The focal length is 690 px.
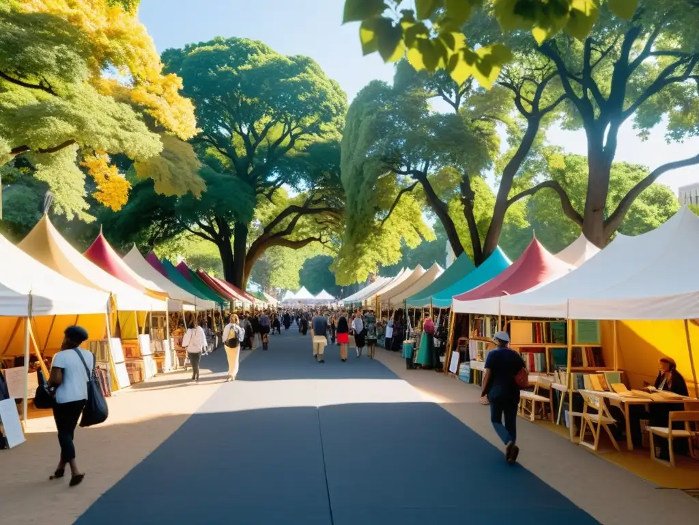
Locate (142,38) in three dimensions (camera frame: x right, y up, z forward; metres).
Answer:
(-5.61, 6.06, 18.61)

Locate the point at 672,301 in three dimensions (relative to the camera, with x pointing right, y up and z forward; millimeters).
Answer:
(3529, -422, 7512)

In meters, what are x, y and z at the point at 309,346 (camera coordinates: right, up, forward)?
(-1.87, -3.95, 32.16)

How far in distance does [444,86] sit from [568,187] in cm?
1108

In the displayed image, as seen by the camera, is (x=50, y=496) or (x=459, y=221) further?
(x=459, y=221)

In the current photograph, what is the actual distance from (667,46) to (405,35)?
2431 cm

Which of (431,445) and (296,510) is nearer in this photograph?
(296,510)

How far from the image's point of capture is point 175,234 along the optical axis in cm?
3834

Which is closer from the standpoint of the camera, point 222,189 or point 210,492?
point 210,492

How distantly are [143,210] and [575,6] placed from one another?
33193mm

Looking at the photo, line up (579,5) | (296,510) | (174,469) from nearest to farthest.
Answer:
(579,5) < (296,510) < (174,469)

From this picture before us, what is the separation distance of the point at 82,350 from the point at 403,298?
2002 centimetres

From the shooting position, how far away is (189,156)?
24.3 m

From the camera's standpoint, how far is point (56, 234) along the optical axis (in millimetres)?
15117

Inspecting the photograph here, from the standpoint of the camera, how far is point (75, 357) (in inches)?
274

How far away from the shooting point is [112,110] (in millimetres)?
16281

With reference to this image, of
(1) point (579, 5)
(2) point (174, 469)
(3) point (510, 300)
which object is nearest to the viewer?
(1) point (579, 5)

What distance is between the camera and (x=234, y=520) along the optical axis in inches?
221

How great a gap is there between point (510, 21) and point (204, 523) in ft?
14.3

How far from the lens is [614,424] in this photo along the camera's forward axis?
31.1ft

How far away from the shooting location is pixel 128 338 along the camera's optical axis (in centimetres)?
1984

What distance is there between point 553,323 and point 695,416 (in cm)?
581

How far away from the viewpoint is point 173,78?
21953mm
